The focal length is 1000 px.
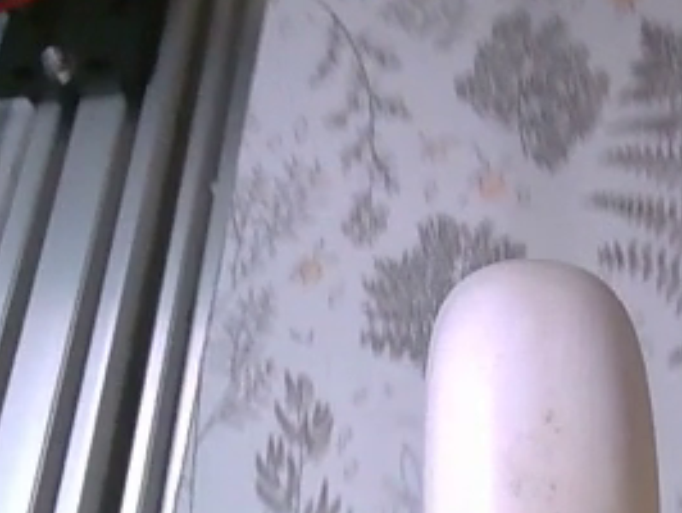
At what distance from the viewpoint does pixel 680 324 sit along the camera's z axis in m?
0.311

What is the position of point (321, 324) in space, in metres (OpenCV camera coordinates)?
(-0.006, 0.024, 0.355)

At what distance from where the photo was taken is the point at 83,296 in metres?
0.399

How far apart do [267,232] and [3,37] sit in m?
0.168

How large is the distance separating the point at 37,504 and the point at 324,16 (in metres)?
0.217

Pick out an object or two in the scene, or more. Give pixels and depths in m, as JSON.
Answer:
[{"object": "white oval charging case", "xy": [542, 504], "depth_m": 0.077}]

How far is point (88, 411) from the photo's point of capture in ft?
1.221

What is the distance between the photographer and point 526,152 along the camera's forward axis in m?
0.362

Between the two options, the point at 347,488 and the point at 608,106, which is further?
the point at 608,106

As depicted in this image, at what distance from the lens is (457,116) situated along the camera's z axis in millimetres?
379

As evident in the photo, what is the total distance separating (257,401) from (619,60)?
18.2 centimetres

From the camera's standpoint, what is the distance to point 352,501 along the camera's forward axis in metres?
0.321

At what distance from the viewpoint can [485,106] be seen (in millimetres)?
377

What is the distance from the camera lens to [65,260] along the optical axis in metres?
0.409

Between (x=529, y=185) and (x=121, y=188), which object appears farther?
(x=121, y=188)

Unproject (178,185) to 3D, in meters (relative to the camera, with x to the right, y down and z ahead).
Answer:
(-0.062, -0.028, 0.413)
